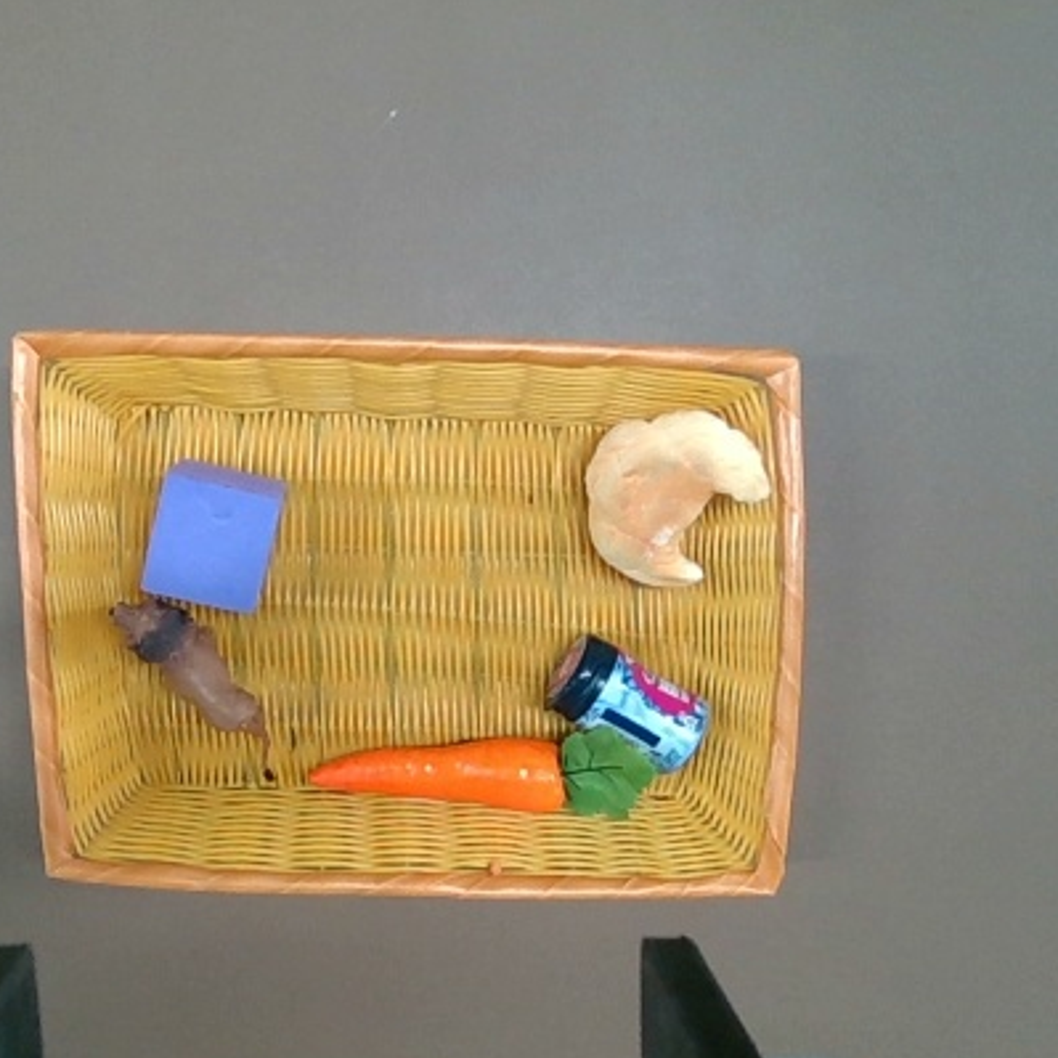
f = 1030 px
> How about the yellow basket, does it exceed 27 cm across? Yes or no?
Yes.
